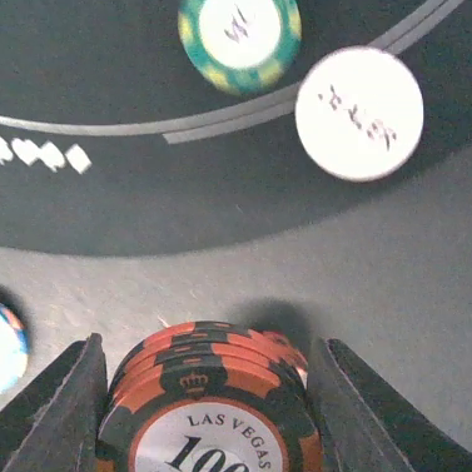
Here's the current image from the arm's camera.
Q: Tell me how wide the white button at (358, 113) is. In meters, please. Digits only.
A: 0.048
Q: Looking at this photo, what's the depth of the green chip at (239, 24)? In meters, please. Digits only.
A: 0.163
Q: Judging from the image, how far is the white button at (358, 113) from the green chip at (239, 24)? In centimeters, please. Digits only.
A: 5.8
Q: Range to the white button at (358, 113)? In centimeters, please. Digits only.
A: 18.4
